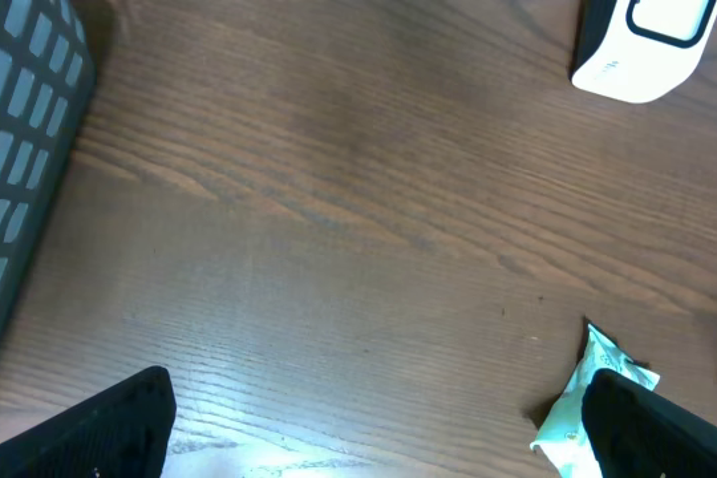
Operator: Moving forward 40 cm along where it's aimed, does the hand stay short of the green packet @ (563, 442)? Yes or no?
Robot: no
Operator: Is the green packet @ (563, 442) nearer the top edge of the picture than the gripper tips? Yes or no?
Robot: No.
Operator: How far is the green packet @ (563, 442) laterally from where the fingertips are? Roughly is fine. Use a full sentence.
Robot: Seen from the wrist camera, the green packet @ (563, 442) is offset from the fingertips by 17 cm to the right.
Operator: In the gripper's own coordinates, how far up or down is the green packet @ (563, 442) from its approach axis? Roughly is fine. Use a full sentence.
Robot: According to the wrist camera, the green packet @ (563, 442) sits relative to the claw's center line at 25 cm down.
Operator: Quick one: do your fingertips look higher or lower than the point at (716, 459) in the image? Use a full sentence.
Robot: In the image, the fingertips appear higher than the point at (716, 459).
